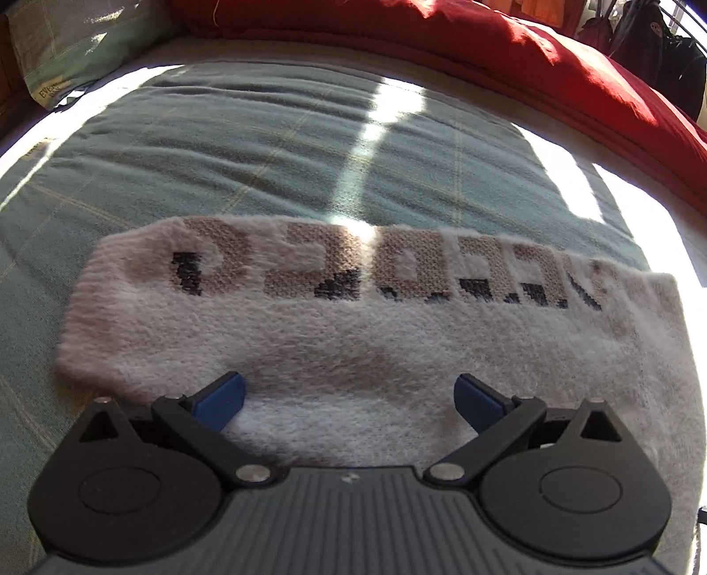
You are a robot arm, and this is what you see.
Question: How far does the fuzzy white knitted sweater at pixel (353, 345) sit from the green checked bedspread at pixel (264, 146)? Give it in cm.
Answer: It's about 20.0 cm.

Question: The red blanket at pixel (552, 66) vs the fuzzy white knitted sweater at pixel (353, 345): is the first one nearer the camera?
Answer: nope

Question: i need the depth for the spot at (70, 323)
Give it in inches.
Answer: The depth is 5.8 in.

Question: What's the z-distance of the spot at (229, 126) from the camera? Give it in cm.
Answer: About 27.6 cm from the camera.

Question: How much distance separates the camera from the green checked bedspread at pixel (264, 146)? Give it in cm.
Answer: The depth is 26.2 cm.

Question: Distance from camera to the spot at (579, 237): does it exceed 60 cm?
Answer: nope

